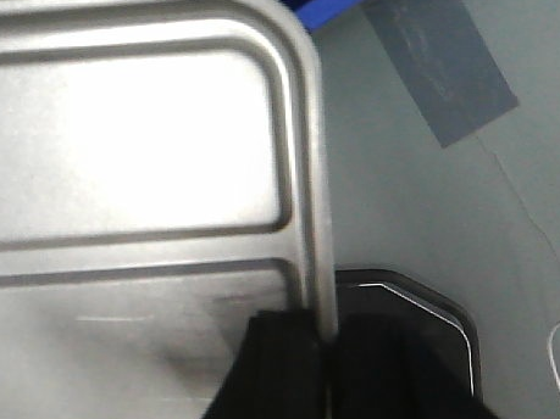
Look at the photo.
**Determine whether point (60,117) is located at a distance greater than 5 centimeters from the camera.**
Yep

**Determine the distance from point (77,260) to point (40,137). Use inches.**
1.0 inches

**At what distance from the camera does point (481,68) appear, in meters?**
1.055 meters

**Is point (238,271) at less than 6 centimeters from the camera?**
Nope

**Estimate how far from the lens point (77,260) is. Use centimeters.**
12.4 centimeters

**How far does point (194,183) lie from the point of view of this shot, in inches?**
4.6 inches

